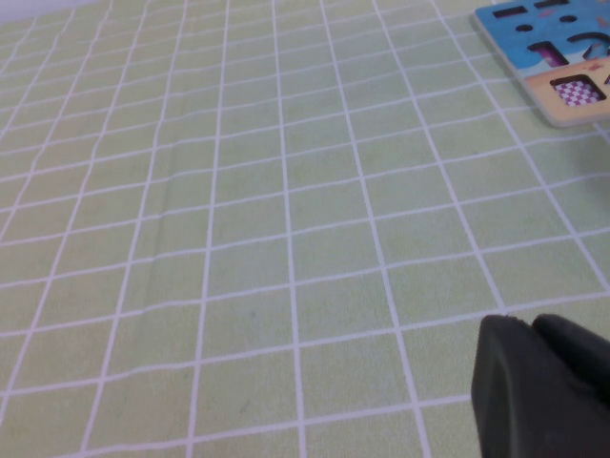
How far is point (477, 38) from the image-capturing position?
1.551ft

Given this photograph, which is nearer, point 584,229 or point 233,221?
point 584,229

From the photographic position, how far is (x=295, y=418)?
255mm

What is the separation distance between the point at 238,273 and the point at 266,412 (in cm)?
9.4

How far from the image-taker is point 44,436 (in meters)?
0.278

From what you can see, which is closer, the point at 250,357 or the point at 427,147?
the point at 250,357

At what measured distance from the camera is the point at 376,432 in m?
0.242

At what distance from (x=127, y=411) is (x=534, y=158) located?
266 millimetres

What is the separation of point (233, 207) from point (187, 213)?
0.032 meters

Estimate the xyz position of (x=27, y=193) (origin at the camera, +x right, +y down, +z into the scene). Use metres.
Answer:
(-0.213, -0.032, 0.444)

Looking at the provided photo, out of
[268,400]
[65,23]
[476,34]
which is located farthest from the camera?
[65,23]

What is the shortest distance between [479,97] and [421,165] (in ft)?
0.273

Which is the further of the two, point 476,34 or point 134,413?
point 476,34

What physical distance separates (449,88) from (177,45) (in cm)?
30.2

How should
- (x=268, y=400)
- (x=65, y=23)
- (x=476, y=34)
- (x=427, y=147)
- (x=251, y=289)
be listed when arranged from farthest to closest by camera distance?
(x=65, y=23) → (x=476, y=34) → (x=427, y=147) → (x=251, y=289) → (x=268, y=400)

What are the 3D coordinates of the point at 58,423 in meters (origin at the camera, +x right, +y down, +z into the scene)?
(-0.120, 0.091, 0.282)

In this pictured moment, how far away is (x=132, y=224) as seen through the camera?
388 millimetres

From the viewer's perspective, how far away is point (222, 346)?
0.294 m

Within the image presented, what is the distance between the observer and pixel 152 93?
525mm

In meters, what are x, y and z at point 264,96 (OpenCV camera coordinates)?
(-0.035, -0.113, 0.476)

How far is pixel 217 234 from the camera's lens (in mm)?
361

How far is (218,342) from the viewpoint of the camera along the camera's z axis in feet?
0.975

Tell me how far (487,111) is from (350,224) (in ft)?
0.445
